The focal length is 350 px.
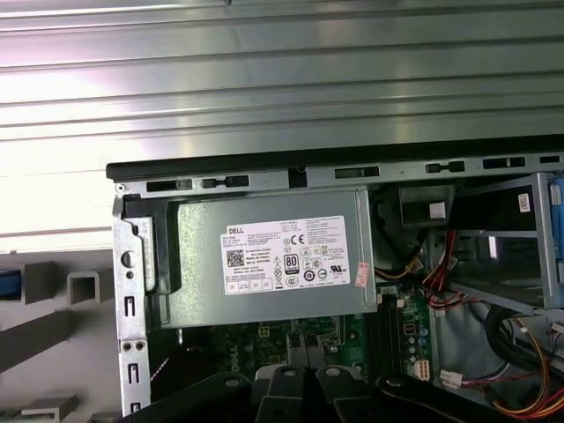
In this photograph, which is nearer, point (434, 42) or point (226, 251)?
point (226, 251)

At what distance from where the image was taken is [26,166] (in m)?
0.372

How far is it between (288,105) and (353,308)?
24.6 cm

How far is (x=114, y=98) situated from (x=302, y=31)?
0.220 metres

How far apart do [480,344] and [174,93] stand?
1.398ft

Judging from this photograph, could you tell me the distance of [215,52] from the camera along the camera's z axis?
0.382 m

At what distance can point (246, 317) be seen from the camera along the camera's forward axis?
0.702 ft

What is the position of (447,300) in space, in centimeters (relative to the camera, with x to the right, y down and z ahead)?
(16.4, 8.4, 34.4)

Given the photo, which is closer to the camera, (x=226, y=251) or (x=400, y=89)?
(x=226, y=251)

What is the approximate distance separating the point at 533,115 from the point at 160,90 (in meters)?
0.416

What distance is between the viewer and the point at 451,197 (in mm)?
222

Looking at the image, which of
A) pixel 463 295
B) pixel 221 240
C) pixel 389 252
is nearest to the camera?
pixel 221 240

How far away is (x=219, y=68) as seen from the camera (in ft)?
1.250

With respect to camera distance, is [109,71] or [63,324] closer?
[63,324]

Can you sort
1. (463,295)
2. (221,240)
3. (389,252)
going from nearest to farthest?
(221,240)
(463,295)
(389,252)

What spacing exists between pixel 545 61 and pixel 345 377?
455 mm

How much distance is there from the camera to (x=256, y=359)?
0.348m

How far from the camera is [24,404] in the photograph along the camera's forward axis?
1.159 feet

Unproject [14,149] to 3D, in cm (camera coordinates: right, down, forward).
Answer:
(-28.9, -7.2, 37.2)

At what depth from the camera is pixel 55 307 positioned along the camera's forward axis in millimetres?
360

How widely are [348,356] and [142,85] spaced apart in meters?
0.361

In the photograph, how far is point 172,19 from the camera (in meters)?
0.382

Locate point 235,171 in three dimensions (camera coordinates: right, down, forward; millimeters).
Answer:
(-27, -26, 207)
